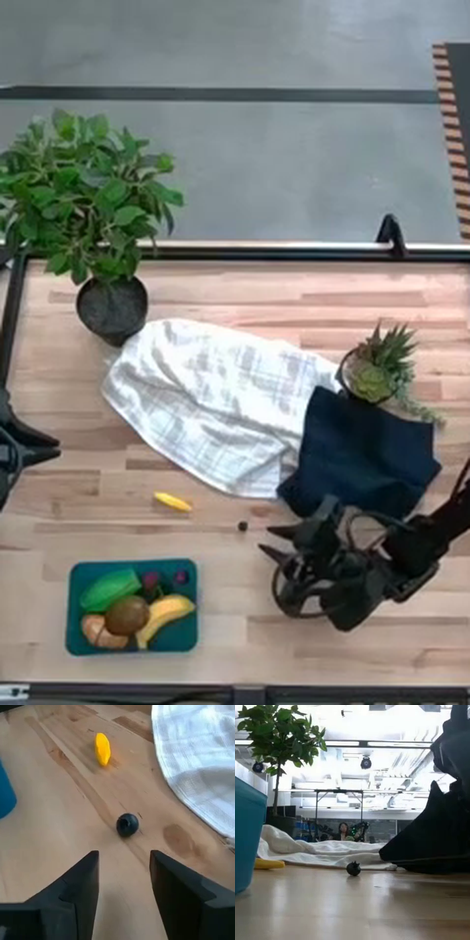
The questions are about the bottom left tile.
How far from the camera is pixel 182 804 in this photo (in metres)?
0.163

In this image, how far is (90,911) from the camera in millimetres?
76

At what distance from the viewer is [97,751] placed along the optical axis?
22.1cm

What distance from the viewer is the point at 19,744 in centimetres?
28.9

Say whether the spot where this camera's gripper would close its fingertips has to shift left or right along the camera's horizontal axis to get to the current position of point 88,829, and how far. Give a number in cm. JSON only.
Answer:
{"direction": "left", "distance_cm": 2.7}

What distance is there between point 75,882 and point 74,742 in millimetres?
237

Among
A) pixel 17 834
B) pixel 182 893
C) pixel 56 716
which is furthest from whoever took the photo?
pixel 56 716

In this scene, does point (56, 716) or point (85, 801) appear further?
point (56, 716)

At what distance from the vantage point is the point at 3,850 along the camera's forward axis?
0.152 metres

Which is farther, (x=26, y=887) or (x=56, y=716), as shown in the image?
(x=56, y=716)

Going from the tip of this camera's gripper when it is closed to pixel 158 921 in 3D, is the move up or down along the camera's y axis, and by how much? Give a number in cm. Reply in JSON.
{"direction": "down", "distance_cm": 3.1}

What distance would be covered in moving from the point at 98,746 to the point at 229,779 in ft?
0.433

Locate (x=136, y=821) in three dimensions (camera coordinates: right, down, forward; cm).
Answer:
(1.3, -0.1, 14.3)

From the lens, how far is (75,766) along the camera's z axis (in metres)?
0.226

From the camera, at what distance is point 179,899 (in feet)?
0.237

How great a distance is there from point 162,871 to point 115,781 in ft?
0.411

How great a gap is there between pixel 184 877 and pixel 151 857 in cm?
3.2

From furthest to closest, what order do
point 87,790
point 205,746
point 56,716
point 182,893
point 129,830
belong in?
point 56,716 > point 205,746 > point 87,790 > point 129,830 > point 182,893

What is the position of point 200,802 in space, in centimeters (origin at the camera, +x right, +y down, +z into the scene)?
(6.0, -1.5, 15.8)

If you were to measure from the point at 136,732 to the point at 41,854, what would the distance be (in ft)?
0.639

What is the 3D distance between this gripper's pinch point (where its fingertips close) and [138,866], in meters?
0.023

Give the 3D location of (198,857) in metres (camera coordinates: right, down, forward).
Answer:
(0.048, 0.021, 0.129)

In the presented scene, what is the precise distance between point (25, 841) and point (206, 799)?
13.8cm

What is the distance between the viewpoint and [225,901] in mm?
59

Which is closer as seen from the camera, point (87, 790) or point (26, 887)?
point (26, 887)

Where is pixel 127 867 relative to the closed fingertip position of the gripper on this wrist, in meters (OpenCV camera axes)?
(0.001, 0.009, 0.020)

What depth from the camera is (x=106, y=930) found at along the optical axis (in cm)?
10.6
